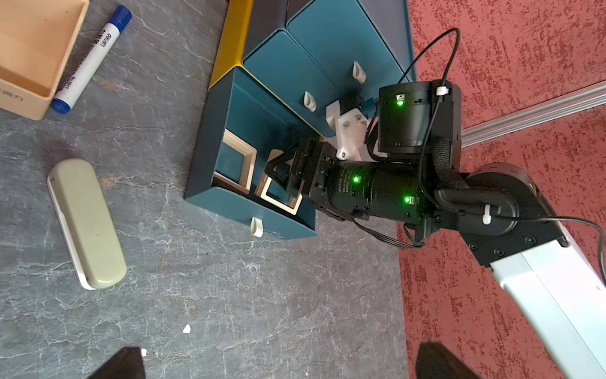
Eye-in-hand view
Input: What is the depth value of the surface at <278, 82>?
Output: Looks like 0.380 m.
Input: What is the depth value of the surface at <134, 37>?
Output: Looks like 0.335 m.
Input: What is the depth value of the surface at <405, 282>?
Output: Looks like 0.840 m.
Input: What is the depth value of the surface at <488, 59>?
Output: Looks like 0.632 m.
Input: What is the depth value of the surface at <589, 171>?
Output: Looks like 0.678 m.
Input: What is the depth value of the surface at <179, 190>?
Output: Looks like 0.338 m.
